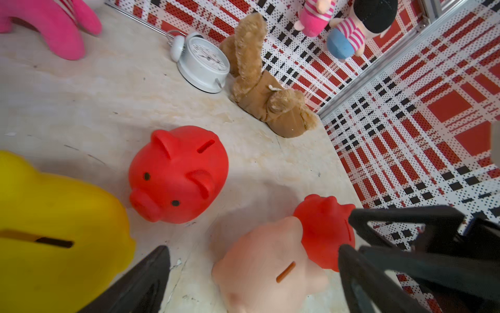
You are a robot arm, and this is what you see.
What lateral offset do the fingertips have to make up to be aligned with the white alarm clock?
left 0.105 metres
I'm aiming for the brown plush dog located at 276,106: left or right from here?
right
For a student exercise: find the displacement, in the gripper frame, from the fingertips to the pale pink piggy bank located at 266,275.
right 0.015 metres / down 0.097 metres / forward 0.047 metres
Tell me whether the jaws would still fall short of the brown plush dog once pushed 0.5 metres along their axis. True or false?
false
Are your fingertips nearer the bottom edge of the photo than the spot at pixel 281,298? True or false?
false
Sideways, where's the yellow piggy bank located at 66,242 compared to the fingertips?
left 0.124 metres
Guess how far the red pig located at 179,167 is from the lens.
about 0.176 metres
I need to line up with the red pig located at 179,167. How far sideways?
left 0.073 metres
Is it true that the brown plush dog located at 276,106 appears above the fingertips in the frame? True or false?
true
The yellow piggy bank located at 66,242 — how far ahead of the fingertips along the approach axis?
about 0.017 metres
